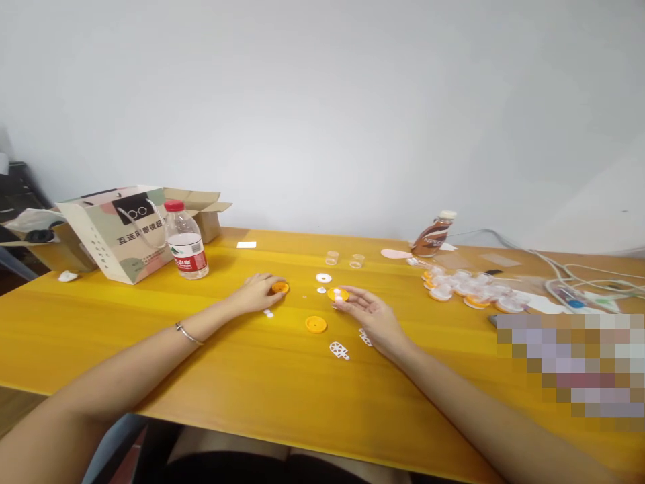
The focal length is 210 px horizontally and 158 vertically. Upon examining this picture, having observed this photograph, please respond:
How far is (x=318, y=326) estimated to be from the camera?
361 millimetres

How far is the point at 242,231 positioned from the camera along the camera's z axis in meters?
0.689

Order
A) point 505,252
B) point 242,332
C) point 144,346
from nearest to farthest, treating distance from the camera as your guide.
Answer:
point 144,346 → point 242,332 → point 505,252

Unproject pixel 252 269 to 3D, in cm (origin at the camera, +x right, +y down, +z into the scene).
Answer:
(-16.9, 8.9, 49.1)

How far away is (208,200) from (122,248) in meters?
0.323

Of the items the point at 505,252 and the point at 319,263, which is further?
the point at 505,252

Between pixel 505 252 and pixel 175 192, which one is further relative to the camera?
pixel 505 252

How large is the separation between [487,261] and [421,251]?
0.596ft

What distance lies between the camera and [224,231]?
2.207 feet

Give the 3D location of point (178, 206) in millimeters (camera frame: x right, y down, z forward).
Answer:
(-252, -83, 327)

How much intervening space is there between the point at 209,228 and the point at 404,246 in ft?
1.918

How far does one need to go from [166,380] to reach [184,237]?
0.295m

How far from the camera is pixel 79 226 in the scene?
0.922 feet

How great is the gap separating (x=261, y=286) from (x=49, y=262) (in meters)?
0.496

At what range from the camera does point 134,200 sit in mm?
335

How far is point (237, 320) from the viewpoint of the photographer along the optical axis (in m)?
0.343

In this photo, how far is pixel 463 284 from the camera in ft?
1.695

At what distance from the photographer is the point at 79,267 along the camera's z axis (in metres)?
0.375

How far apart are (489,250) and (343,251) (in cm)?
44.3

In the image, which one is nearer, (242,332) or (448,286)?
(242,332)

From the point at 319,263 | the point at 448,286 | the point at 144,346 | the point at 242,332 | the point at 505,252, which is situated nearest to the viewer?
the point at 144,346

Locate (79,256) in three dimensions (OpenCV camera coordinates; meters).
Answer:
(-0.532, 0.043, 0.359)

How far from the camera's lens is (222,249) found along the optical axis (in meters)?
0.554
